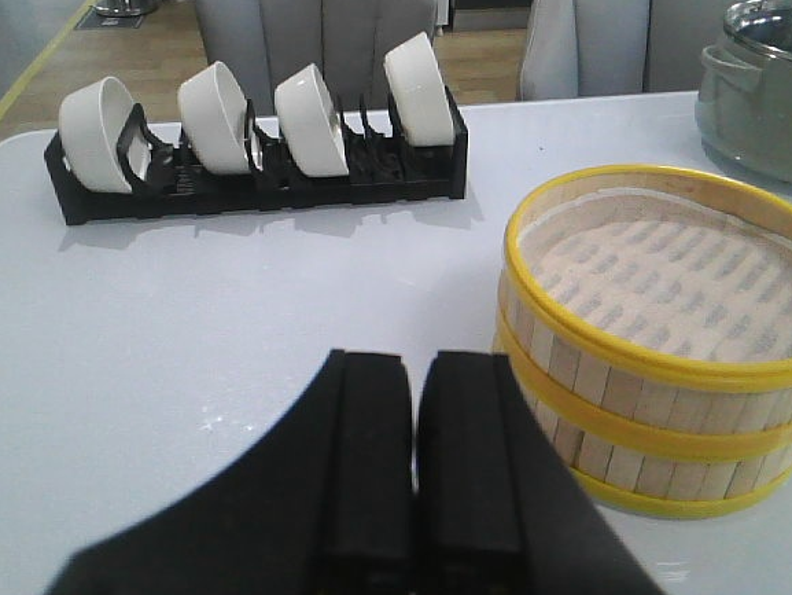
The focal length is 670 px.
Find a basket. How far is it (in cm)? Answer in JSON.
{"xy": [677, 334], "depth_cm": 41.5}
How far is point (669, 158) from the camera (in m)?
0.785
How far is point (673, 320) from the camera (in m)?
0.425
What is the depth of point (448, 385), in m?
0.102
